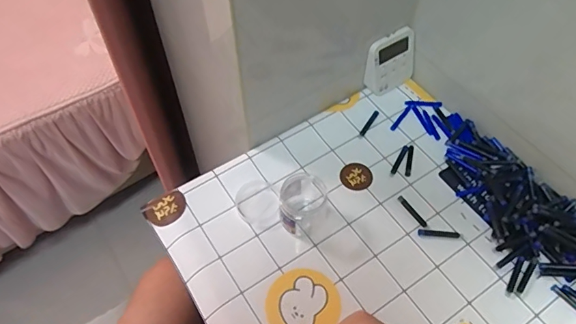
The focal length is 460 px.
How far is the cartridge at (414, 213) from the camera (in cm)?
53.7
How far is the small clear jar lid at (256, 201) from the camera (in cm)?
54.6
